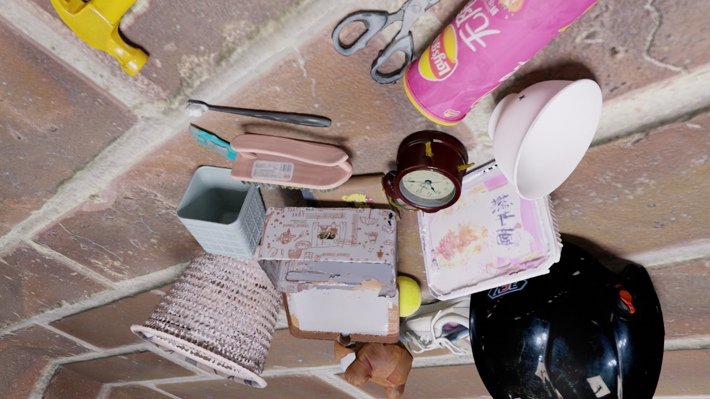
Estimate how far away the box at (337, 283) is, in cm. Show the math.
Edge pixels: (258, 261), (397, 261)
Real span across the view ≈ 20.1 cm
Span in pixels = 397 − 258 = 139 px
Focal length ≈ 510 px
Depth = focal length × real span / span in pixels = 510 × 20.1 / 139 = 73.7 cm
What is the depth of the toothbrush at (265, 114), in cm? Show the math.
Edge pixels: (185, 107), (330, 120)
Real span across the view ≈ 17.1 cm
Span in pixels = √((330 − 185)² + (120 − 107)²) = 146 px
Depth = focal length × real span / span in pixels = 510 × 17.1 / 146 = 59.7 cm
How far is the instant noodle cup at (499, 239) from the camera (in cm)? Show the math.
Edge pixels: (421, 244), (553, 208)
Real span across the view ≈ 15.8 cm
Span in pixels = √((553 − 421)² + (244 − 208)²) = 137 px
Depth = focal length × real span / span in pixels = 510 × 15.8 / 137 = 58.8 cm
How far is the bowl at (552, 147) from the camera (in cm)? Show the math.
Edge pixels: (543, 81), (543, 196)
Real span across the view ≈ 10.9 cm
Span in pixels = 196 − 81 = 115 px
Depth = focal length × real span / span in pixels = 510 × 10.9 / 115 = 48.3 cm
